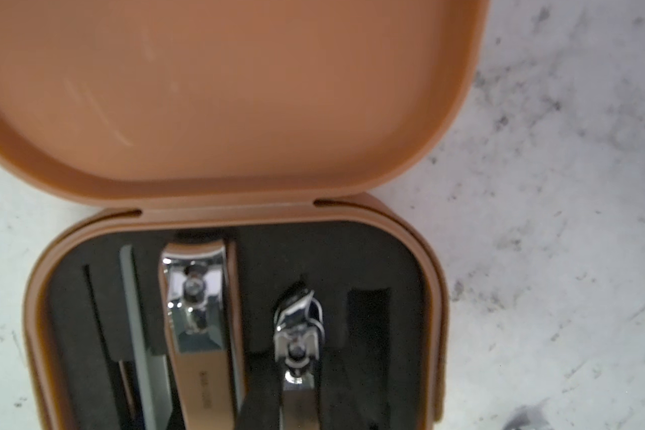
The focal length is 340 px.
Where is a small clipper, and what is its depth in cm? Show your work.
Location: (199, 285)
Opposite edges: (172, 367), (243, 360)
Size in pixels = sqrt((243 - 172)**2 + (367 - 360)**2) = 71 px
Actual size ~ 1.8 cm
Depth = focal length * actual size / size in pixels = 340 * 1.8 / 71 = 8.6 cm
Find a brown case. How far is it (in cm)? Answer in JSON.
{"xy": [202, 57], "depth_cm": 7.0}
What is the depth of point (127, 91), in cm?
7.2
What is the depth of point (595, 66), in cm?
9.7
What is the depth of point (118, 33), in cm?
6.8
